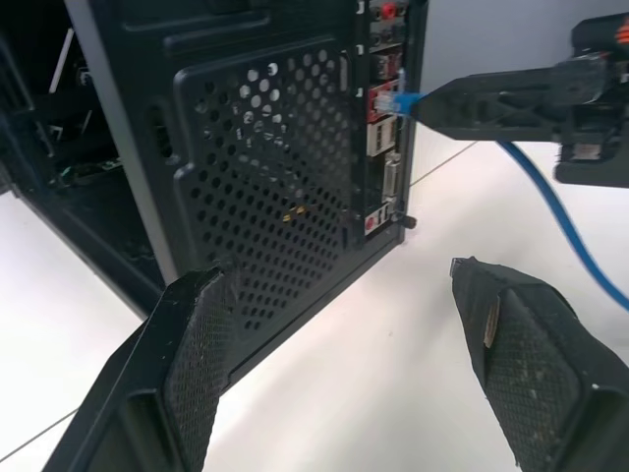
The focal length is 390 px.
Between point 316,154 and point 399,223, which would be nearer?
point 316,154

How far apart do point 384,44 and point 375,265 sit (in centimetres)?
15.8

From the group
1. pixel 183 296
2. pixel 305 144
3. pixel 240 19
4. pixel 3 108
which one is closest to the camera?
pixel 183 296

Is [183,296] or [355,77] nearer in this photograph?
[183,296]

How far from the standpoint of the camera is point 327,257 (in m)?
0.251

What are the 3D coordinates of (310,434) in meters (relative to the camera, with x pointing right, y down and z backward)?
(-0.002, 0.100, -0.196)

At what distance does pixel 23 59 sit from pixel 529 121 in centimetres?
47.1

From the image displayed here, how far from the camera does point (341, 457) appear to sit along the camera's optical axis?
7.29 inches

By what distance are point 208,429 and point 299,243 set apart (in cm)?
15.1

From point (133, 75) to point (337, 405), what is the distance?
0.181 meters

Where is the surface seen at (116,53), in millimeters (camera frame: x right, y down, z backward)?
(-62, -58, -120)

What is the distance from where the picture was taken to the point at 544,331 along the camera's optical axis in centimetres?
6.5

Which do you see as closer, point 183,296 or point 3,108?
point 183,296

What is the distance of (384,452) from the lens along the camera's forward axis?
18.6cm

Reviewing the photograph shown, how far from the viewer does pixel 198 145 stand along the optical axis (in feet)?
0.497

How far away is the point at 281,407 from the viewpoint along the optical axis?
210 millimetres

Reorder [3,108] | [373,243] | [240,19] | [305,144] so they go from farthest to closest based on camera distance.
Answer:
[3,108] > [373,243] > [305,144] > [240,19]

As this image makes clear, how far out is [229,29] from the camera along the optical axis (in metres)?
0.144

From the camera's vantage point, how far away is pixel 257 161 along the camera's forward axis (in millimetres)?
179

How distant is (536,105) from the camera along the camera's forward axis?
151 mm

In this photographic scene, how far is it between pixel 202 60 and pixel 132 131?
37 mm

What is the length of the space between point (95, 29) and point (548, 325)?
0.139 metres

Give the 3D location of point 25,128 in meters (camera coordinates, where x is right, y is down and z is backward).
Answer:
(-0.313, -0.118, -0.414)
